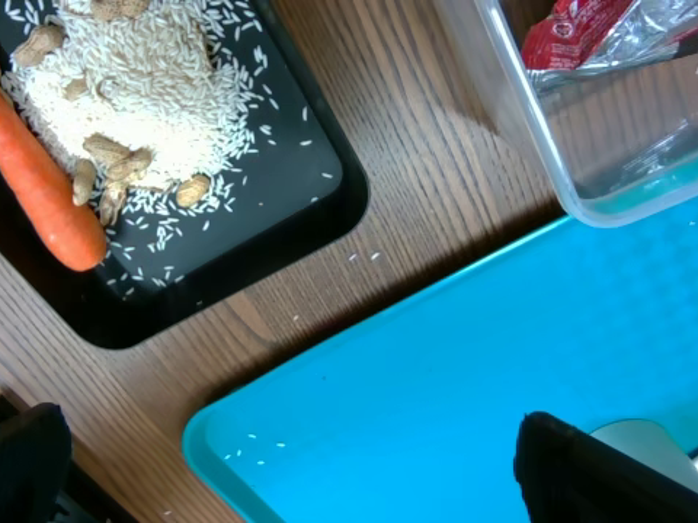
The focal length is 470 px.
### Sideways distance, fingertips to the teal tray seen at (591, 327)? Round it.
Looks like 0.20 meters to the right.

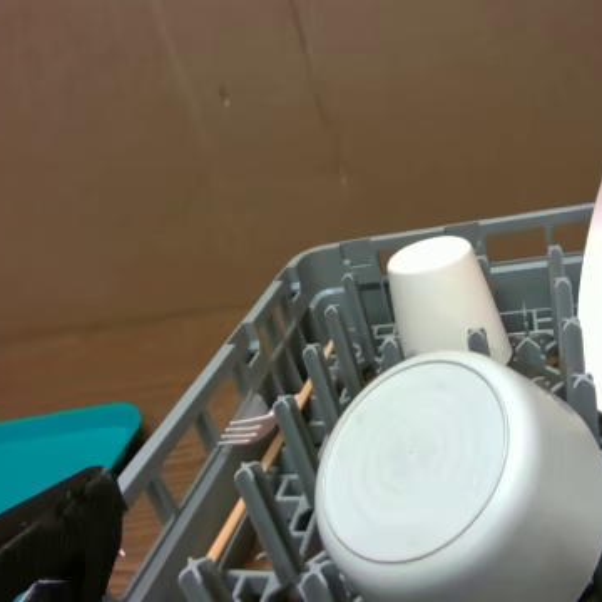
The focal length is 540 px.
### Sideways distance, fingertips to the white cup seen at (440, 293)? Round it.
Looks like 0.04 meters to the right.

